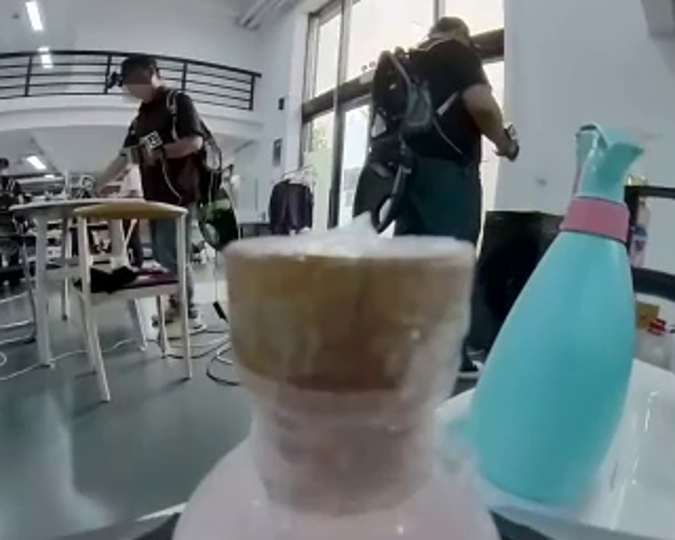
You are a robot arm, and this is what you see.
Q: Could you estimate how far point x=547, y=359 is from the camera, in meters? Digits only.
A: 0.127
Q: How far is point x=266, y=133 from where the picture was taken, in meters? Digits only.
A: 5.807
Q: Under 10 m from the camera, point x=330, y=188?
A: Yes
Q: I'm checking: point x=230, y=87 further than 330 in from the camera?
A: No
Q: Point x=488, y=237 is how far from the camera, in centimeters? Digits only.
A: 191.3
